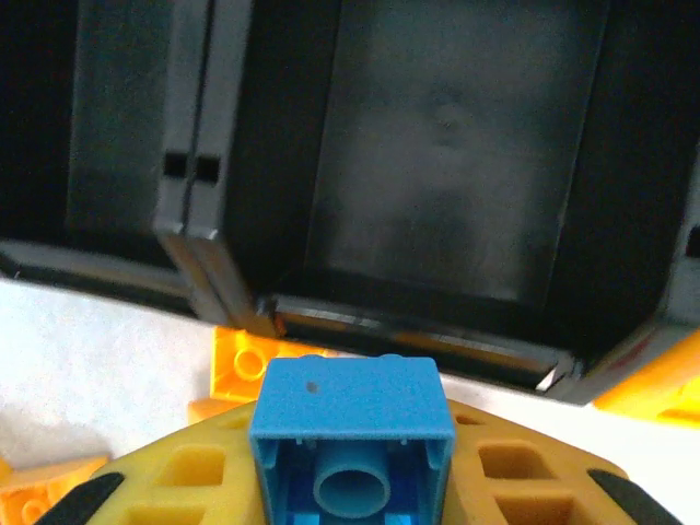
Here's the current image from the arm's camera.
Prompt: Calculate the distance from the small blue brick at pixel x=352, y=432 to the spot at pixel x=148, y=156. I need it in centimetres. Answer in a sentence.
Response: The segment joining the small blue brick at pixel x=352, y=432 and the spot at pixel x=148, y=156 has a length of 17.7 centimetres.

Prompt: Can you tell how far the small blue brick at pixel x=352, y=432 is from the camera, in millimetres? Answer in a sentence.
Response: Measured from the camera, the small blue brick at pixel x=352, y=432 is 60 millimetres away.

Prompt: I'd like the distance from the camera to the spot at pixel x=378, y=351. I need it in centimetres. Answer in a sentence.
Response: The distance between the lens and the spot at pixel x=378, y=351 is 14.8 centimetres.

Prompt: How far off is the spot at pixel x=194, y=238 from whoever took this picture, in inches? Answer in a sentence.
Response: The distance from the camera to the spot at pixel x=194, y=238 is 4.3 inches.

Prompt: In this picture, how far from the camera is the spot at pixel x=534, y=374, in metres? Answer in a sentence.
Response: The z-distance from the camera to the spot at pixel x=534, y=374 is 0.135 metres.

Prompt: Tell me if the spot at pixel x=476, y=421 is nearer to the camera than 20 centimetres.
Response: Yes

